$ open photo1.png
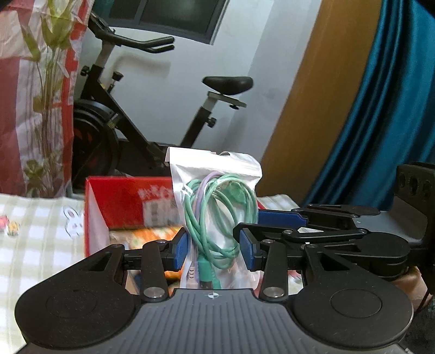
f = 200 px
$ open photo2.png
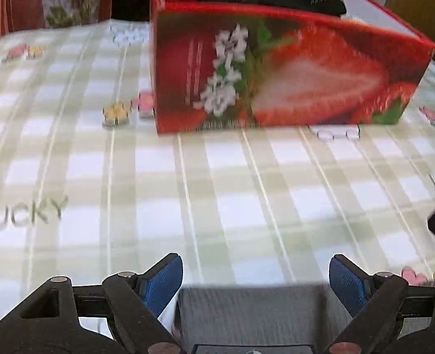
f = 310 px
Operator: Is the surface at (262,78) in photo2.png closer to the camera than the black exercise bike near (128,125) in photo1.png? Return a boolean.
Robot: True
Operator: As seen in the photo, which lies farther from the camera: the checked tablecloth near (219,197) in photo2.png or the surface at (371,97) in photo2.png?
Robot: The surface at (371,97) in photo2.png
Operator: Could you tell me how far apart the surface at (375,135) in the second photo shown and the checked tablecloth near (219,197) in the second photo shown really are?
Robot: About 21.8 centimeters
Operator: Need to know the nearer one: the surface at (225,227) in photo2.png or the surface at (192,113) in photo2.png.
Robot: The surface at (225,227) in photo2.png
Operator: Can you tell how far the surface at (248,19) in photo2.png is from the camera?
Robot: About 22.1 centimeters
